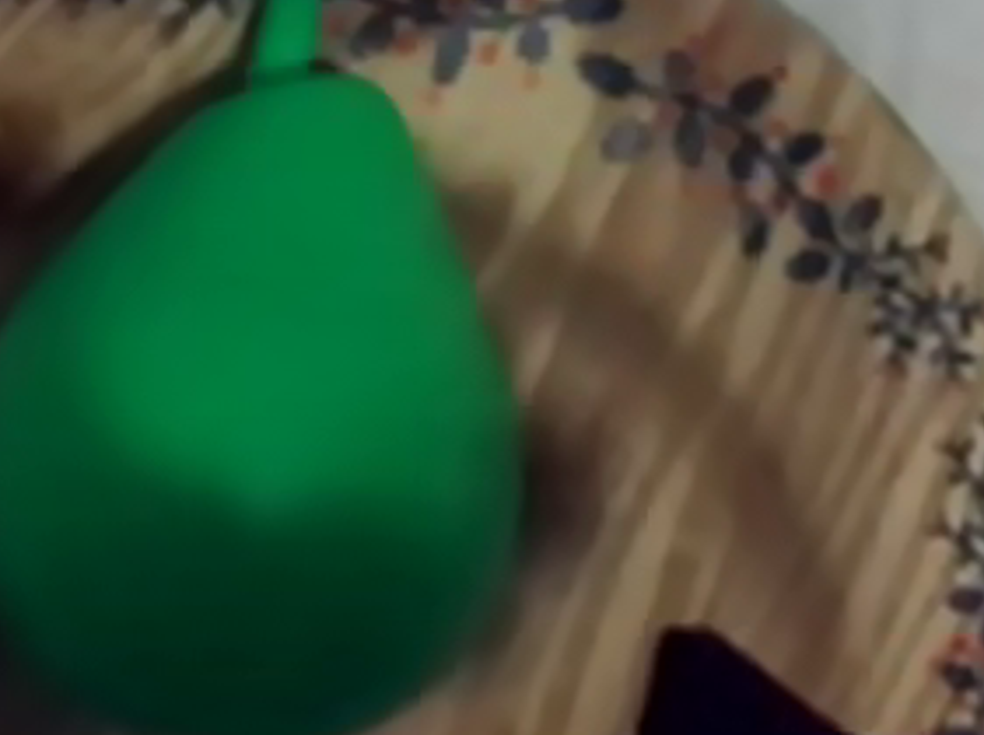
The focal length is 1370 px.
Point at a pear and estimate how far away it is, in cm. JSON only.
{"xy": [239, 460], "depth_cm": 13.5}
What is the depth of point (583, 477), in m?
0.20
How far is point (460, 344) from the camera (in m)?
0.15
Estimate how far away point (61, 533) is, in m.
0.14
